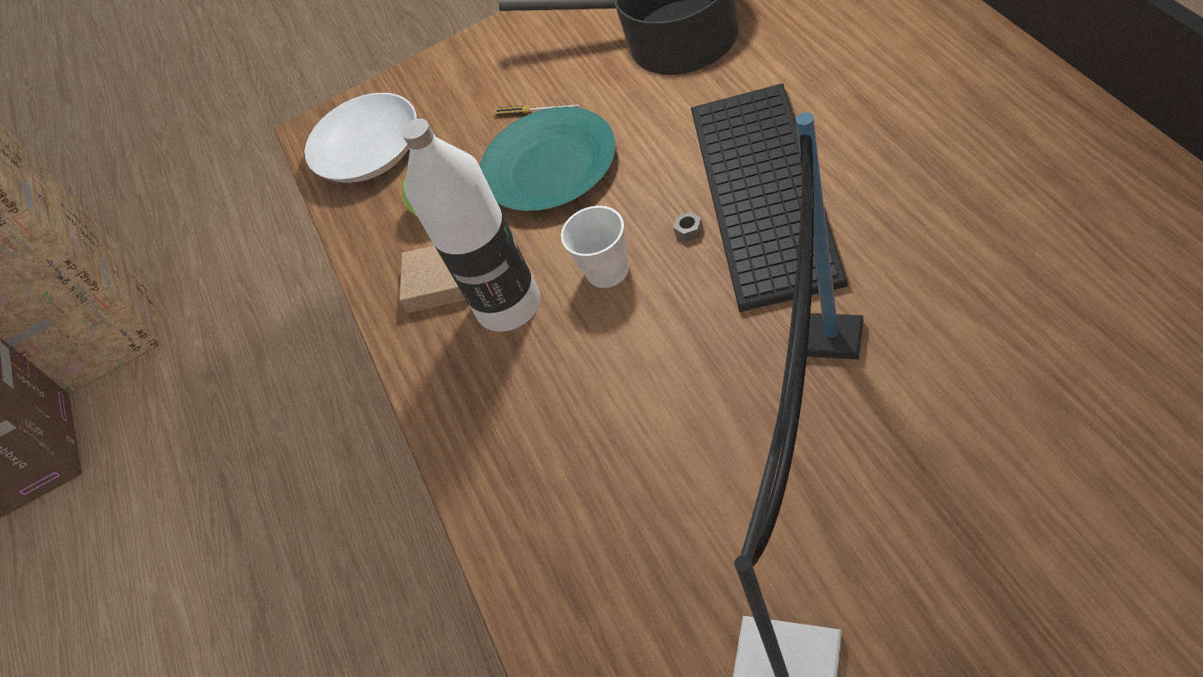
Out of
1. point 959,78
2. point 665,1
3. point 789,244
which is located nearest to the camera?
point 789,244

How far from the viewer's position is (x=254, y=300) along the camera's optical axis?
240.5cm

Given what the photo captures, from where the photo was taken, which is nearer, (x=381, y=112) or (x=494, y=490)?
(x=494, y=490)

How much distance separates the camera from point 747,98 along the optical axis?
4.703 ft

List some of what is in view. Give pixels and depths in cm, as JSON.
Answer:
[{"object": "plate", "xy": [548, 158], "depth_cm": 148.1}, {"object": "nut", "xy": [686, 222], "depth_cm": 134.6}]

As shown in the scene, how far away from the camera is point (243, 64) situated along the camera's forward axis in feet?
9.730

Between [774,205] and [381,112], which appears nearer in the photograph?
[774,205]

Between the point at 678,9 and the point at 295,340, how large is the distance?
46.05 inches

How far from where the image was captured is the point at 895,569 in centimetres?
103.0

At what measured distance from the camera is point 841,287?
1233 mm

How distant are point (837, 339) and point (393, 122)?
79.2cm

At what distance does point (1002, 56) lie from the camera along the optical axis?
4.543ft

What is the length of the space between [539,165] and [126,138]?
6.226 ft

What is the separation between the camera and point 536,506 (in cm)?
116.9

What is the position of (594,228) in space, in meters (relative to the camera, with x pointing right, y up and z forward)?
(-0.009, 0.138, 1.322)

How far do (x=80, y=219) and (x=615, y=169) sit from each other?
144.1 centimetres

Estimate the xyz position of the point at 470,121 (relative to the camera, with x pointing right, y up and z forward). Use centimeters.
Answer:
(-19.7, 32.5, 157.6)

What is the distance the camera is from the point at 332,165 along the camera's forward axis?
62.23 inches
